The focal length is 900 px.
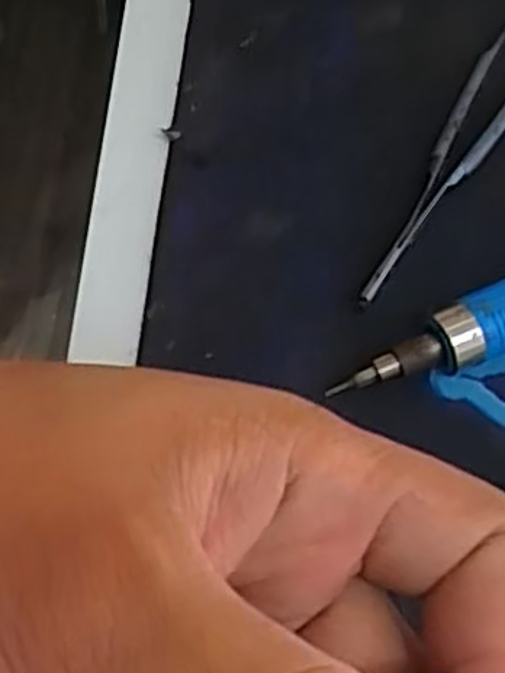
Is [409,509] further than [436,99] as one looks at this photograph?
No

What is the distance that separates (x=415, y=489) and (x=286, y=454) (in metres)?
0.024

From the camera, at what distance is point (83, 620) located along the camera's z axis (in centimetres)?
11.9

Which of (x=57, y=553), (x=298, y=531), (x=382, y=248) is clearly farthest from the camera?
(x=382, y=248)

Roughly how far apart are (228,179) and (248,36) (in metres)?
0.053

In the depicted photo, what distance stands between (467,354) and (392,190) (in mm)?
57

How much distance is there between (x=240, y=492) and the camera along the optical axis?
14.6 cm

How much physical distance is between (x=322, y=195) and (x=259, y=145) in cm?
2.6

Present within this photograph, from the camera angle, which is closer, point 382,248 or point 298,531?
point 298,531

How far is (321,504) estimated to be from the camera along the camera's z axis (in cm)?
15.4

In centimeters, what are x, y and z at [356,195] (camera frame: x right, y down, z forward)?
(3.1, -4.3, 27.2)

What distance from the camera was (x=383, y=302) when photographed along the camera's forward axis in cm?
25.9

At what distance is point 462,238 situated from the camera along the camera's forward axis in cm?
26.9

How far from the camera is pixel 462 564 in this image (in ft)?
0.514

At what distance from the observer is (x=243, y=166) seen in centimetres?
27.4

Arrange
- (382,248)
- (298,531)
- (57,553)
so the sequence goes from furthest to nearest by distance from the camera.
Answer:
(382,248)
(298,531)
(57,553)

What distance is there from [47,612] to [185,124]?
0.189m

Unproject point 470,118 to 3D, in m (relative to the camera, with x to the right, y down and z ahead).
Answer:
(0.068, -0.069, 0.281)

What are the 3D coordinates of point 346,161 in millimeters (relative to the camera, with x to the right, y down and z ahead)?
(29, -54, 275)

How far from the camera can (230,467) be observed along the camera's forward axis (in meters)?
0.147

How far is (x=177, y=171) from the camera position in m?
0.274

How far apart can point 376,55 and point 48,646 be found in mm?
225
